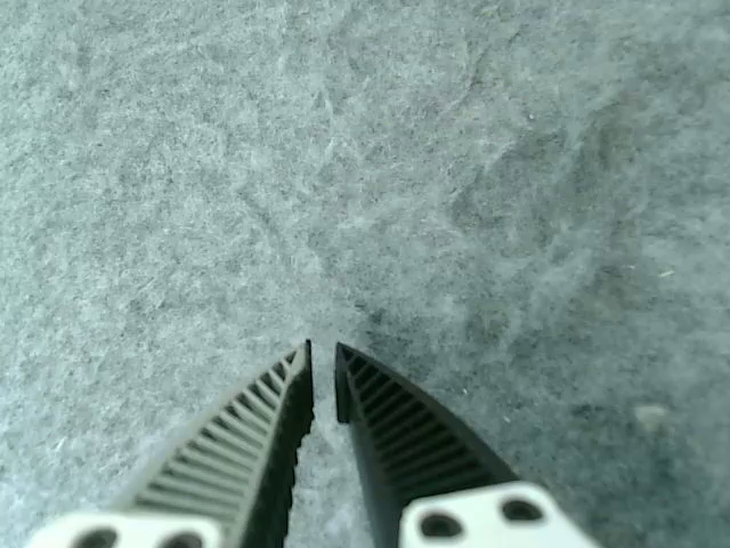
Calculate the distance from point (x=446, y=47) to point (x=126, y=300). (in cm)

It's about 13.7cm.

Give me the direct distance from point (x=414, y=244) to point (x=419, y=201). (in cm)

They're about 1.4cm apart.

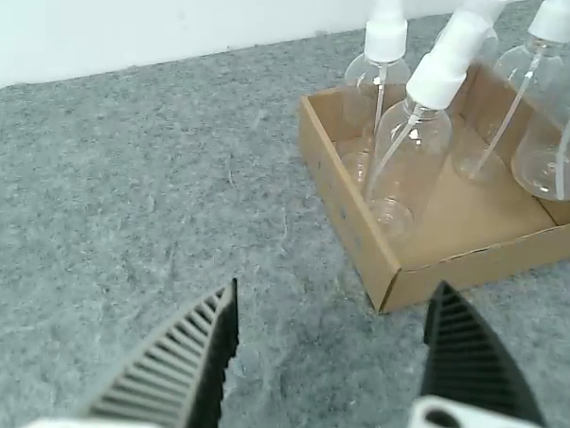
Calculate the distance from point (x=355, y=47) to point (x=24, y=114). (in cm)

It's about 29.9cm.

Give me the direct distance from point (x=444, y=299) to point (x=136, y=210). (in cm)

They're about 23.9cm apart.

